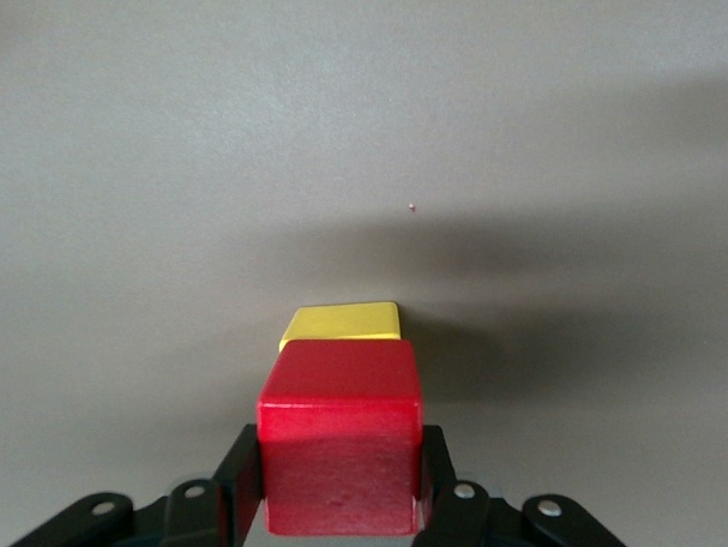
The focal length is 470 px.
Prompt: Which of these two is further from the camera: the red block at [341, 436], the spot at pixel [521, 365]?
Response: the spot at pixel [521, 365]

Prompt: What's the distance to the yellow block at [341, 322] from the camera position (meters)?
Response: 0.209 meters

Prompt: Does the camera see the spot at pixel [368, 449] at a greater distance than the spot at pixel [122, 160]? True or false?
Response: false

